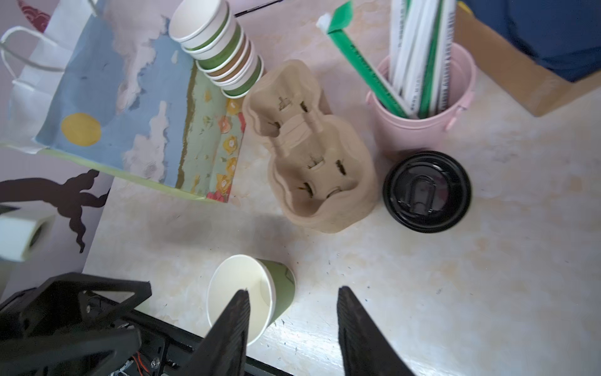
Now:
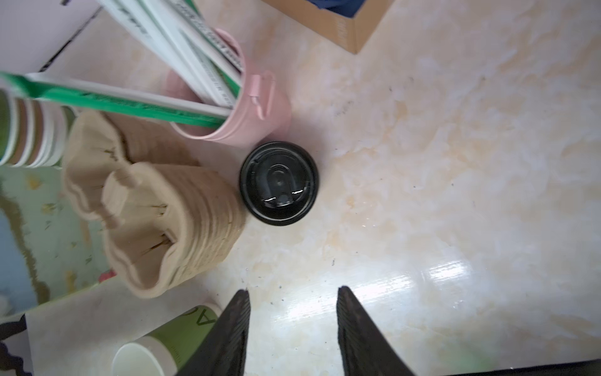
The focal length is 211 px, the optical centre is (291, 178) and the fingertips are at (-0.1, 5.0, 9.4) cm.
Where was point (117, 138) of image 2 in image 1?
[320, 90]
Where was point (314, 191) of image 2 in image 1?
[459, 216]
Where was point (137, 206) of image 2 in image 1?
[304, 149]
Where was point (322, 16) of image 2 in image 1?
[532, 72]
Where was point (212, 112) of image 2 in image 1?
[401, 106]
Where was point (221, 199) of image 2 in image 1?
[377, 178]
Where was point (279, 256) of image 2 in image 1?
[379, 259]
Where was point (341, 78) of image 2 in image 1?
[512, 131]
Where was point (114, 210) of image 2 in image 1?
[289, 142]
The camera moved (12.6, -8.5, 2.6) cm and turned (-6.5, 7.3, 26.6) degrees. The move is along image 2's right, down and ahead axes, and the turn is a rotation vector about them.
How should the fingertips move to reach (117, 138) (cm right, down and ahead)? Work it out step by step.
Match in image 1: (320, 90)
Lens distortion: small
With the camera's turn undone = (320, 90) rotated by (6.5, -7.3, -26.6) degrees = (244, 63)
Parallax in x = 244 - 117 = 127 px
Pixels from centre = 244 - 291 = -47 px
Depth = (focal length * move right - pixels from centre * move ahead) / parallax = (211 * 12.6 - (-47) * 2.6) / 127 = (2658.6 - (-122.2)) / 127 = 2780.8 / 127 = 21.9 cm
Right of the camera: about -18.1 cm
Down from the camera: about -3.8 cm
Offset = (right, down, depth) - fingertips = (-18.1, -3.8, 21.9) - (-0.1, 5.0, 9.4) = (-18.0, -8.8, 12.5) cm
Between the fingers? no
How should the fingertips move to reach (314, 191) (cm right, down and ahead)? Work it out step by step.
Match in image 1: (459, 216)
Lens distortion: small
With the camera's turn undone = (459, 216) rotated by (6.5, -7.3, -26.6) degrees = (415, 124)
Parallax in x = 415 - 314 = 101 px
Pixels from centre = 415 - 291 = 124 px
Depth = (focal length * move right - pixels from centre * move ahead) / parallax = (211 * 12.6 - 124 * 2.6) / 101 = (2658.6 - 322.4) / 101 = 2336.2 / 101 = 23.1 cm
Right of the camera = (x - centre x) * depth / focal length = (314 - 291) * 23.1 / 211 = 2.5 cm
Down from the camera = (y - centre y) * depth / focal length = (191 - 178) * 23.1 / 211 = 1.4 cm
Offset = (right, down, depth) - fingertips = (2.5, 1.4, 23.1) - (-0.1, 5.0, 9.4) = (2.6, -3.6, 13.7) cm
Between the fingers? no
